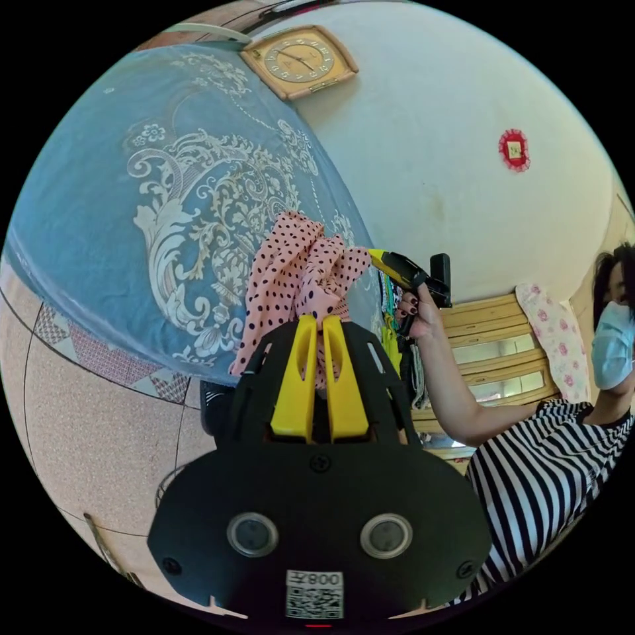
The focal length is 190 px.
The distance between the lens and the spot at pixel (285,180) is 0.363 metres.
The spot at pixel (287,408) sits 0.068 metres from the camera.
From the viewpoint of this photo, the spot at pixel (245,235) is 0.241 metres away.
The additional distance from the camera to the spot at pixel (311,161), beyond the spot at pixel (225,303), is 0.326 metres.
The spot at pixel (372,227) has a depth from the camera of 1.089 metres.
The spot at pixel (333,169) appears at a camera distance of 0.708 metres.
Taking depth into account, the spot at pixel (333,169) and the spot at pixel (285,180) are 0.546 metres apart.
